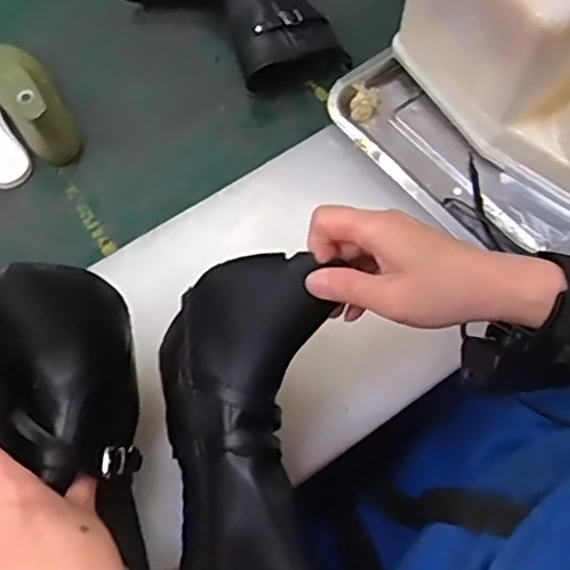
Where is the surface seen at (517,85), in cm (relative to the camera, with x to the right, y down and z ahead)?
(17.8, -15.3, 49.7)

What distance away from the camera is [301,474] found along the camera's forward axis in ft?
1.637

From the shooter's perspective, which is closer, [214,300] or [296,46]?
[214,300]

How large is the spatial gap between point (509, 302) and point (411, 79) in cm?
33.8

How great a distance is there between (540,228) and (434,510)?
246 mm

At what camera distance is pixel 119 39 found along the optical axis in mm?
760

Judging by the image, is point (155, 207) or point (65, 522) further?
point (155, 207)

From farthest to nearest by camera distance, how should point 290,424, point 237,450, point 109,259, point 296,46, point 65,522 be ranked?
point 296,46 → point 109,259 → point 290,424 → point 237,450 → point 65,522

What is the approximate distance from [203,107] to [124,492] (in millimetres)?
406

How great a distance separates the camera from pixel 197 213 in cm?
58.7

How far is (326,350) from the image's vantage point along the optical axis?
20.20 inches

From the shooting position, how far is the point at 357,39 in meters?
0.787

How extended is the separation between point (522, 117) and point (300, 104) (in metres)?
0.246

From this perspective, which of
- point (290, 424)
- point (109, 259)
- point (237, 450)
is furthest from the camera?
point (109, 259)

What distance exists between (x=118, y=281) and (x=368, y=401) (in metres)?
0.235

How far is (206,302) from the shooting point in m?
0.438

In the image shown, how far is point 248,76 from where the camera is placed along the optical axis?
0.670 m

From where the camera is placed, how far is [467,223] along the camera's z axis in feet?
1.828

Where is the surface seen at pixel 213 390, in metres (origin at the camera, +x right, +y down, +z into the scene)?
(-0.045, 0.066, 0.425)

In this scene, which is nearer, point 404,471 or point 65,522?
point 65,522

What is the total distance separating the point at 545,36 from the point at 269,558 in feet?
1.264

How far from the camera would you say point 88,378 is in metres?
0.428

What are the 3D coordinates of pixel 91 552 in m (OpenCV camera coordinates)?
(-0.098, 0.134, 0.348)
